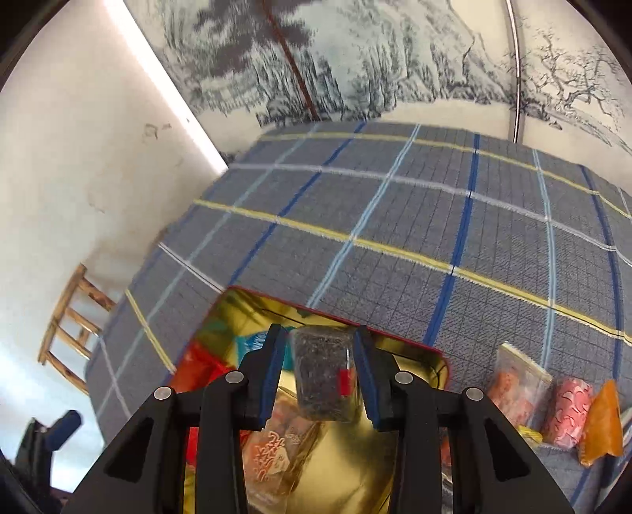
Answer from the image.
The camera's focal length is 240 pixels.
viewer distance to the dark grey packet at column 322, row 376: 12.5 cm
camera range to the surface at column 423, row 234: 21.9 cm
the dark grey packet at column 322, row 376–the small teal packet at column 253, row 340 distance: 8.4 cm
the surface at column 361, row 460 to the surface at column 500, row 301 straight line: 16.2 cm
the small teal packet at column 253, row 340 or the surface at column 378, row 141 farther away: the surface at column 378, row 141
greater camera distance (the surface at column 361, row 460, the surface at column 369, row 388): the surface at column 361, row 460
